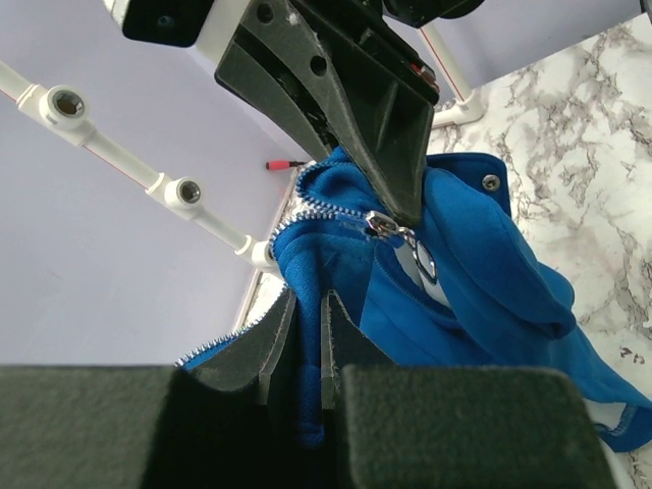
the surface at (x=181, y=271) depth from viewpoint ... 75.4 cm
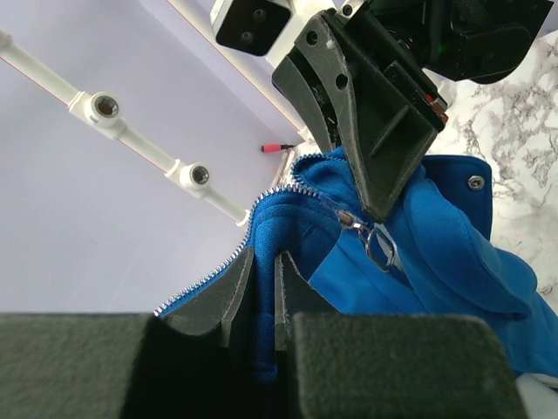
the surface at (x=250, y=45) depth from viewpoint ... 23.6 cm
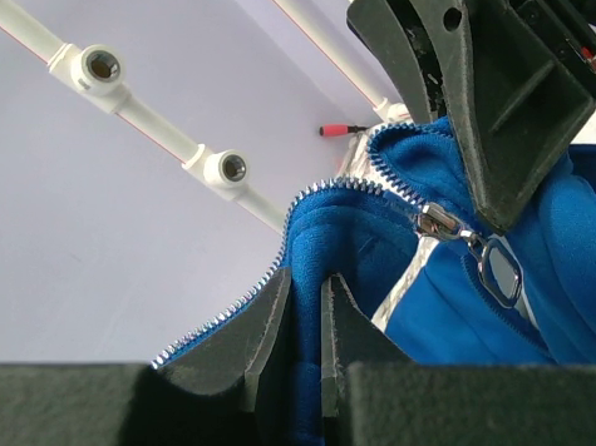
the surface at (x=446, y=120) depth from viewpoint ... 17.3 cm
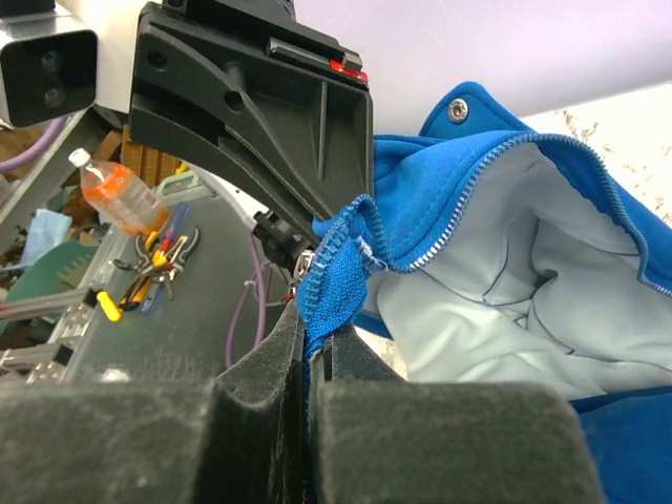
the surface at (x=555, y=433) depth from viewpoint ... 3.1 cm
